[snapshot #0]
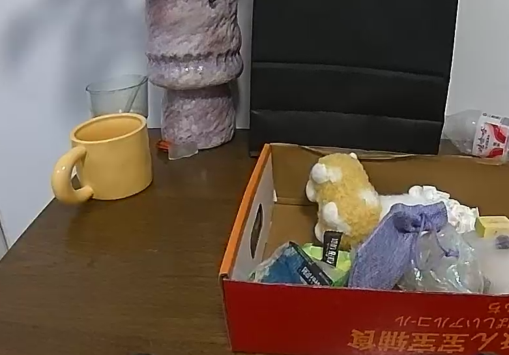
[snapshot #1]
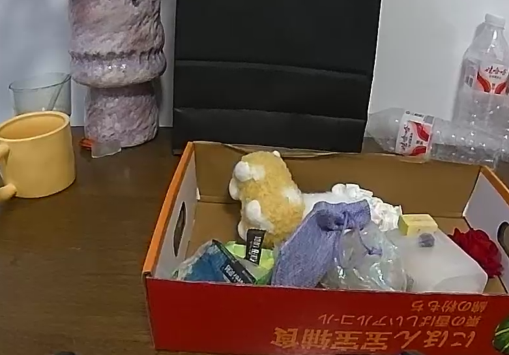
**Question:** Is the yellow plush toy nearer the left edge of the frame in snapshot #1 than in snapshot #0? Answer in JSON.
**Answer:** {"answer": "yes"}

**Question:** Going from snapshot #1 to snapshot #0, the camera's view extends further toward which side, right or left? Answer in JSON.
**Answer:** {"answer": "left"}

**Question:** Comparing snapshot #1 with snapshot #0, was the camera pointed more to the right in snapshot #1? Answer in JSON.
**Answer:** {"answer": "yes"}

